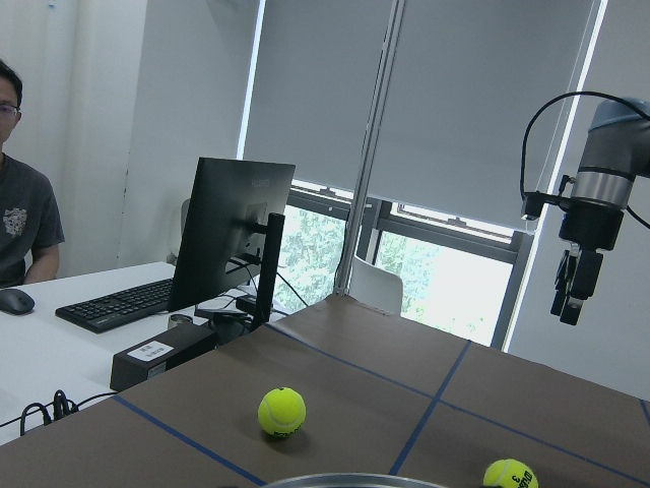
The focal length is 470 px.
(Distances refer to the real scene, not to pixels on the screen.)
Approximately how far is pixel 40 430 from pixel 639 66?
2409mm

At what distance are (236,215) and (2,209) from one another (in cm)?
89.4

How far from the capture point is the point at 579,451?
0.799 m

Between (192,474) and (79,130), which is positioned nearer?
(192,474)

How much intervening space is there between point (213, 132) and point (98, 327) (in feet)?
5.647

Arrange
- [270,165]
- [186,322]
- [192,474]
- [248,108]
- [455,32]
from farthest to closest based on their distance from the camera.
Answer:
[248,108], [455,32], [270,165], [186,322], [192,474]

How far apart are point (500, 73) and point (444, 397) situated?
1892mm

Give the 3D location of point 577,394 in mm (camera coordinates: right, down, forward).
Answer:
(551, 326, 1027)

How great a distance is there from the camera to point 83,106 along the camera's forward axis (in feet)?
7.172

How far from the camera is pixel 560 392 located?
102.0cm

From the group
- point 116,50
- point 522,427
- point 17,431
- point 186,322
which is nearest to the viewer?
point 17,431

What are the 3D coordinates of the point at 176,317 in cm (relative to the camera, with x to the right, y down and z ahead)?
(-36.7, 17.7, 116.3)

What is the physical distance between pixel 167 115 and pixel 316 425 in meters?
1.932

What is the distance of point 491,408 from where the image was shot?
2.915 feet

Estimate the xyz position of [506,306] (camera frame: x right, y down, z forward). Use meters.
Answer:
(0.944, 0.316, 2.459)

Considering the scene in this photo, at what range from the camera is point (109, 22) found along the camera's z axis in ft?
6.837

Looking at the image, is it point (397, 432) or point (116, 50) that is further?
point (116, 50)

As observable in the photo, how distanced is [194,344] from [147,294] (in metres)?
0.420

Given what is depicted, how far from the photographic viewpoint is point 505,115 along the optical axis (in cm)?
229.7

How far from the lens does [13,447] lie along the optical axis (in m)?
0.550

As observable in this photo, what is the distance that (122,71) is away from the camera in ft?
6.842

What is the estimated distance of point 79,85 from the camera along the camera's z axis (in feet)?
7.164

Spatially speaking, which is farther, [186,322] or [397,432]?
[186,322]
